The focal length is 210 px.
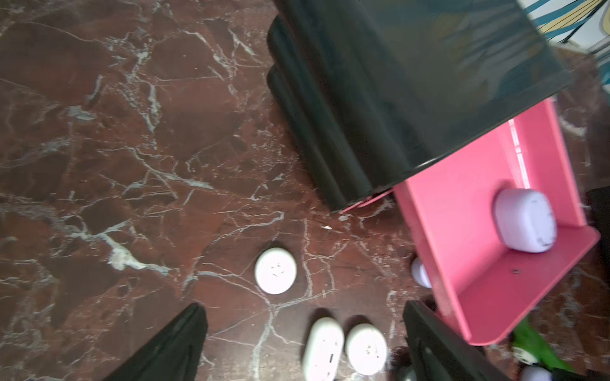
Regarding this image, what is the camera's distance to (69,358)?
0.717 feet

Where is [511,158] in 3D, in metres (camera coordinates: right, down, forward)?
(0.212, -0.030, 0.219)

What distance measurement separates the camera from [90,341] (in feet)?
0.74

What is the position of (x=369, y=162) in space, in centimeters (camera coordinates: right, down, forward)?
(5.1, -1.9, 16.5)

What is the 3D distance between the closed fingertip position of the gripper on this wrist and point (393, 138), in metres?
0.11

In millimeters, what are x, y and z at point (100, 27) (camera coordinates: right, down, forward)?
(-288, -215, 302)

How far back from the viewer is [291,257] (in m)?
0.26

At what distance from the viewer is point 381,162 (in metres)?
0.15

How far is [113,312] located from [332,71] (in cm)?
31.8

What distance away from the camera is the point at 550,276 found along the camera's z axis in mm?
180

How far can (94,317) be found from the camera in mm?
229

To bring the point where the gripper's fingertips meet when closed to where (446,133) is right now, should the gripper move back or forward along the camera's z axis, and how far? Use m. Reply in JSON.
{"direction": "forward", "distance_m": 0.040}

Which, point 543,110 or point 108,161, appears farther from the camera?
point 108,161

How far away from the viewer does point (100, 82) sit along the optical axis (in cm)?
28.5

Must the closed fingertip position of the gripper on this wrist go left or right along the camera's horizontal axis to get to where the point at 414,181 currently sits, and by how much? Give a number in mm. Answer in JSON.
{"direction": "right", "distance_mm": 77}

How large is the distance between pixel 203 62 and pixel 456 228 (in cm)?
37.9

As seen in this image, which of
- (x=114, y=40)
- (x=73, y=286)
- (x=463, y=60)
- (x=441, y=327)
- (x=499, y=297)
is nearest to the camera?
(x=441, y=327)

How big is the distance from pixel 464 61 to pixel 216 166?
275 millimetres

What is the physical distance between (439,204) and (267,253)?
18.8cm

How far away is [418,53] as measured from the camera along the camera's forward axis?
0.15 meters

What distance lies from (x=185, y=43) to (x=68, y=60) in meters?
0.15

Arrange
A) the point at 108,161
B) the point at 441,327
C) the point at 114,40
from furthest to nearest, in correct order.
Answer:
1. the point at 114,40
2. the point at 108,161
3. the point at 441,327

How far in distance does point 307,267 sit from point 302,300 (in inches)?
1.48

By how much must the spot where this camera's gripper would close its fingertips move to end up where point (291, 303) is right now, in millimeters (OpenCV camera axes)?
(-16, 83, 173)

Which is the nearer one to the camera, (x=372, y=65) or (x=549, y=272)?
(x=372, y=65)

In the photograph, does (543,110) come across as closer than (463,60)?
No

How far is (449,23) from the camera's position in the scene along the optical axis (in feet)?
0.52
